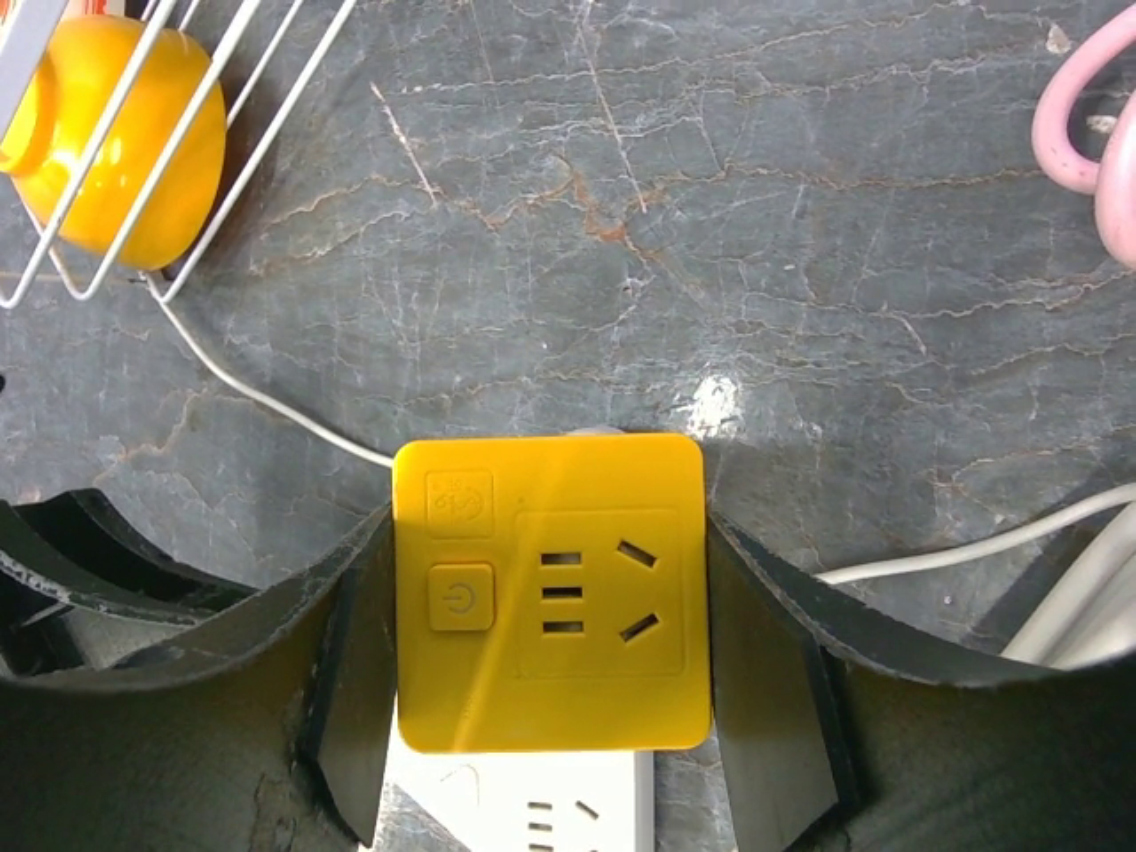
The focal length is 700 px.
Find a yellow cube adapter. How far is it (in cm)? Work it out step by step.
Location: (551, 554)
Endpoints: (549, 439), (555, 750)
Span in pixels = sqrt((555 - 549)**2 + (750 - 439)**2) = 311 px
Physical span ~ 5.7 cm
Depth = focal length * physical span / span in pixels = 700 * 5.7 / 311 = 12.8 cm
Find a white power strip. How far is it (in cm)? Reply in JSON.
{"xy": [551, 799], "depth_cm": 20.6}
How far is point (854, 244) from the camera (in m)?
0.20
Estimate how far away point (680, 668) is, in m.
0.13
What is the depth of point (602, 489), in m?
0.13
